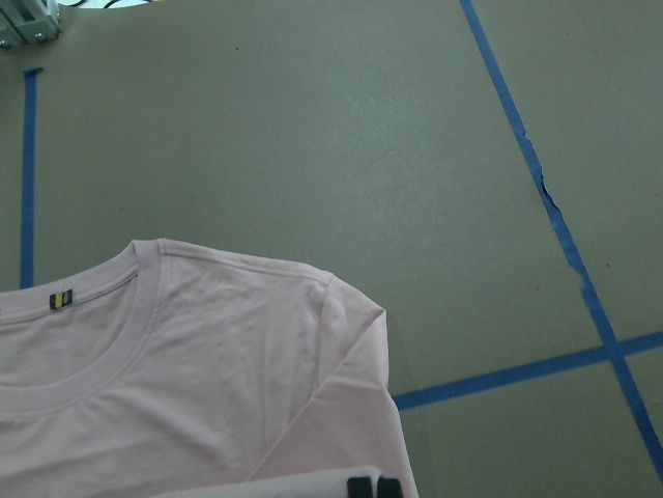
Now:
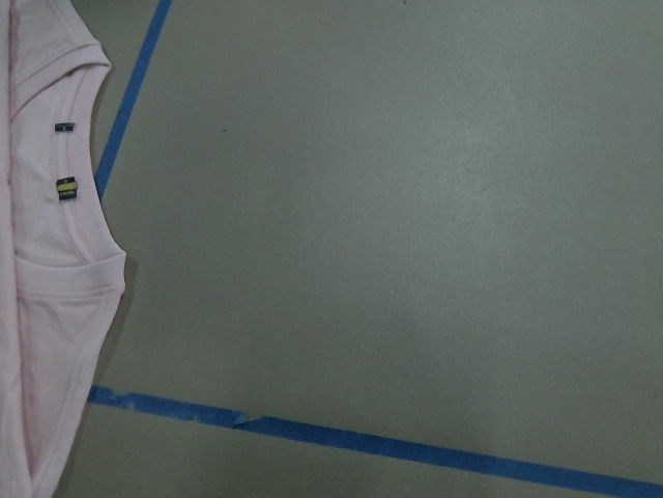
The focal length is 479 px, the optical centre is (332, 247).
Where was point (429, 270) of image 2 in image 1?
[330, 259]
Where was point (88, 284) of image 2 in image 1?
[41, 387]
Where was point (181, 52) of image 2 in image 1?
[53, 156]
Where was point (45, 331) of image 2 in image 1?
[16, 443]
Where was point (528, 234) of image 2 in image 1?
[398, 200]
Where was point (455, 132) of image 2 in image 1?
[311, 140]
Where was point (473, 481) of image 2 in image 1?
[424, 412]
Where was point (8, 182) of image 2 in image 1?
out of view
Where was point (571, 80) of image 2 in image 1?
[389, 65]
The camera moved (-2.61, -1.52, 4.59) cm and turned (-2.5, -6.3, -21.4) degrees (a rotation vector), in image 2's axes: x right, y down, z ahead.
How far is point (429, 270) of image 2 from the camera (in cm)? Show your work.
Same point in image 1: (330, 259)
Lens distortion: small
Corrected for the turn = (330, 259) rotated by (2.5, 6.3, 21.4) degrees = (381, 247)
Shift in x = 381 - 429 = -48 px
Pixels from centre = 381 - 332 = 49 px
Depth = (focal length * move right - pixels from centre * move ahead) / shift = (479 * (-2.61) - 49 * 4.59) / (-48) = (-1250.19 - 224.91) / (-48) = -1475.1 / (-48) = 30.7 cm
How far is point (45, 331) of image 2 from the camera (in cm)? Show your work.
Same point in image 1: (16, 443)
Lens distortion: small
Corrected for the turn = (16, 443) rotated by (2.5, 6.3, 21.4) degrees = (48, 299)
Shift in y = 299 - 331 = -32 px
Pixels from centre = 299 - 247 = 52 px
Depth = (focal length * move down - pixels from centre * move ahead) / shift = (479 * (-1.52) - 52 * 4.59) / (-32) = (-728.08 - 238.68) / (-32) = -966.76 / (-32) = 30.2 cm
